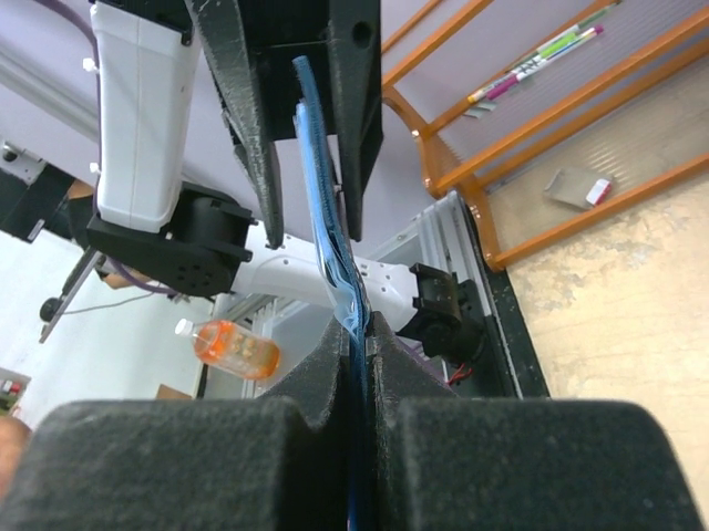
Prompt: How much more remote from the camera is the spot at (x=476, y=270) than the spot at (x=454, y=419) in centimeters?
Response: about 61 cm

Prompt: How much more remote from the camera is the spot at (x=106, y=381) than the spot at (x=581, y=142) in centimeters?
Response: about 188 cm

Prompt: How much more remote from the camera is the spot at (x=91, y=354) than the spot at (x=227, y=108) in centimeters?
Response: about 232 cm

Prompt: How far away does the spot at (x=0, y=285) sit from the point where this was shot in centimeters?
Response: about 232 cm

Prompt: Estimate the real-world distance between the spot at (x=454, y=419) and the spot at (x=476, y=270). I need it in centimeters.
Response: about 64 cm

